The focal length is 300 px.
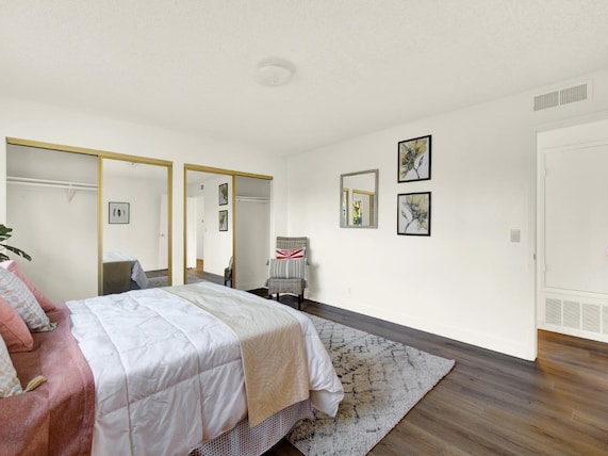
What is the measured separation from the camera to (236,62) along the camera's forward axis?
232 centimetres

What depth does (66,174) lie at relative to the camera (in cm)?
332

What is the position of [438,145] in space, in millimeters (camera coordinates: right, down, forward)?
(1516, -930, 3366)

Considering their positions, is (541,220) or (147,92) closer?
(147,92)

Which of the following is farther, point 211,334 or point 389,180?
point 389,180

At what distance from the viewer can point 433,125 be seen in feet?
11.1

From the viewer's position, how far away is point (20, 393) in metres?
1.06

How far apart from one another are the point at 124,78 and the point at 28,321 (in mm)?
1988

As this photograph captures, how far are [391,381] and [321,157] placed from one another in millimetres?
3382

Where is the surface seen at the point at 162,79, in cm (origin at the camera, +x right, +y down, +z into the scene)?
(-121, -127, 259)

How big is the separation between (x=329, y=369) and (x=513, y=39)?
246cm

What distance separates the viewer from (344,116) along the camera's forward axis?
3.45m

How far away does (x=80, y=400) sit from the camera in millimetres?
1095

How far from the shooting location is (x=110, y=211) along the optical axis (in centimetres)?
360

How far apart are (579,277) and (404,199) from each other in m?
2.12

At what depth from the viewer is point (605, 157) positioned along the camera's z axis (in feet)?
10.5

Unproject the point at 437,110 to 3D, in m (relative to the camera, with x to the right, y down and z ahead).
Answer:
(1.44, -1.27, 3.21)

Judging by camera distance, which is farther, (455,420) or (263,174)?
(263,174)

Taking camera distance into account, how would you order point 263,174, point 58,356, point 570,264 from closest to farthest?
point 58,356 → point 570,264 → point 263,174

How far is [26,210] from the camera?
10.2ft

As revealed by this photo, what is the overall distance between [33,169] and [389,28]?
3620 mm

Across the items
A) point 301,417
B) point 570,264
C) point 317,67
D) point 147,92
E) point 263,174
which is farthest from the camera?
point 263,174

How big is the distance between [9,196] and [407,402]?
4.06 meters
